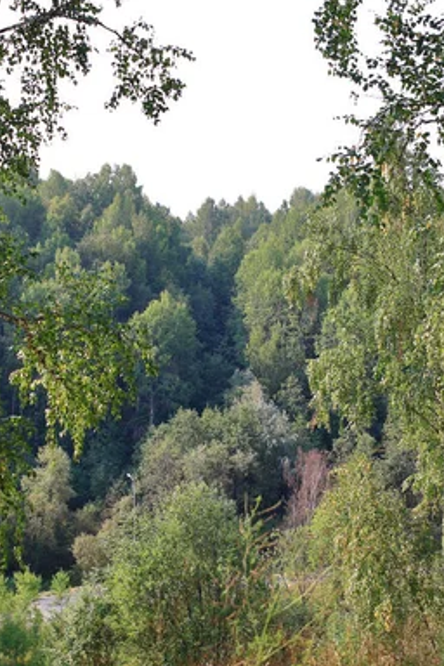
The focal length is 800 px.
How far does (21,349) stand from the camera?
675 cm

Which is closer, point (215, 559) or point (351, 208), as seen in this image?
point (351, 208)

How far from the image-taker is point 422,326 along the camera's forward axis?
7.02m

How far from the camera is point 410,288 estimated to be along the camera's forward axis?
10.5 meters

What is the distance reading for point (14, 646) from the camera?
24.9 meters

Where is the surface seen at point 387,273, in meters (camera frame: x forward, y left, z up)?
(11.04, -2.26, 0.81)

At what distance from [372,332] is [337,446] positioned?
3705cm

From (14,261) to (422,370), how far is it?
19.2ft

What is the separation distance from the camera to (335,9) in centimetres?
600

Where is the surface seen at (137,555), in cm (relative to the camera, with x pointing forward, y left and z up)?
(2001, 214, -566)

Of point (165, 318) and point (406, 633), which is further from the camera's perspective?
point (165, 318)

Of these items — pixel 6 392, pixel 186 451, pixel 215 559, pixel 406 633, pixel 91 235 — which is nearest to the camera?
pixel 406 633

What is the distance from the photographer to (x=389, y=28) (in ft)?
19.3

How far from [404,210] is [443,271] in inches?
205

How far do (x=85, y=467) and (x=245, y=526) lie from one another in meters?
51.7

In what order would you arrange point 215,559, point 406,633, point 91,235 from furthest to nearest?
point 91,235 → point 215,559 → point 406,633

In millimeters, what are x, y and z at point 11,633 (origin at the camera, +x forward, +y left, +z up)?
(25122, 6780, -9679)

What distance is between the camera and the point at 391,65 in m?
5.58

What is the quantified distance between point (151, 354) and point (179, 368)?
57994mm

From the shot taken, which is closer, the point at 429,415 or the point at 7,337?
the point at 429,415

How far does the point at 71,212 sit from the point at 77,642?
64.8 metres

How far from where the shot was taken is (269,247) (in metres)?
74.7

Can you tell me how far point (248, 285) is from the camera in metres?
72.3
